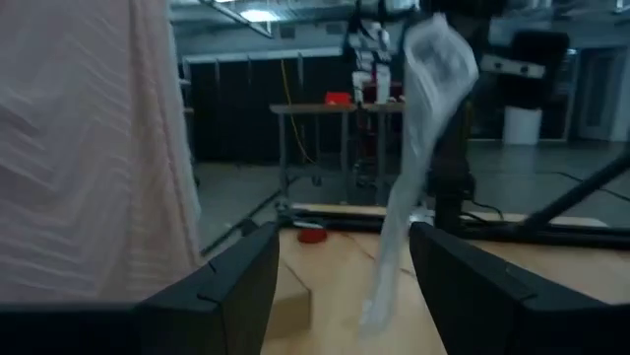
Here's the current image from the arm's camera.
- more remote of the surface at [92, 226] and the surface at [227, 168]: the surface at [227, 168]
- the surface at [605, 80] camera depth: 4.78 m
- camera depth of the surface at [517, 307]: 0.06 m
- nearer of the surface at [313, 260] and the surface at [386, 138]: the surface at [313, 260]
- the surface at [548, 149] depth (from camera): 5.11 m
- 3D distance between the surface at [517, 307] and the surface at [313, 260]: 0.53 m
